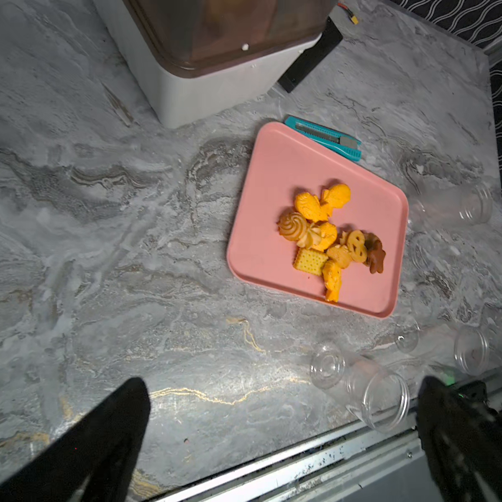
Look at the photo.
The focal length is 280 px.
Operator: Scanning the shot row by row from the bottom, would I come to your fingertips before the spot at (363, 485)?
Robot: no
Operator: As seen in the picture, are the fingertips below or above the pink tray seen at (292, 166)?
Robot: below
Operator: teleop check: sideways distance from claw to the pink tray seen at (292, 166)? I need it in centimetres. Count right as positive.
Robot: 1.2
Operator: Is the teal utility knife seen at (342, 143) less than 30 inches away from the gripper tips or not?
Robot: yes
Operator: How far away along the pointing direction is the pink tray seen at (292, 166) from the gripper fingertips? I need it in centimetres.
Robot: 36.1
